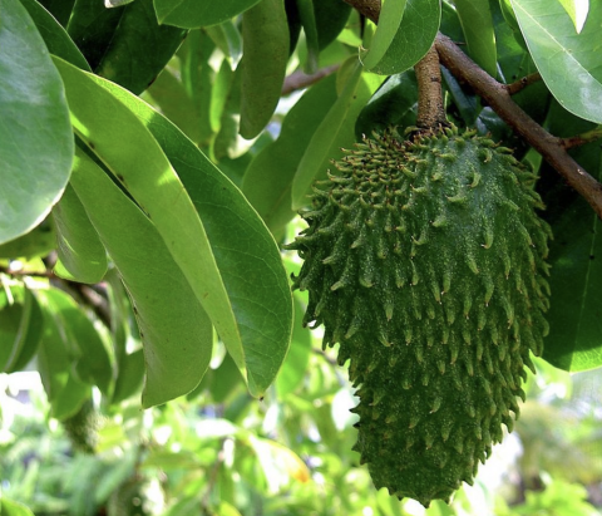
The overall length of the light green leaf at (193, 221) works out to 15 cm.
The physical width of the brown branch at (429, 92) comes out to 1 cm.
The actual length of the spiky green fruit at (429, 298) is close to 18 cm.
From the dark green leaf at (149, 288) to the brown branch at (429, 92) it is 18 cm.
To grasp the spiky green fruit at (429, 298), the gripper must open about 12 cm.
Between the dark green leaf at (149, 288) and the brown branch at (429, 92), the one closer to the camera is the dark green leaf.
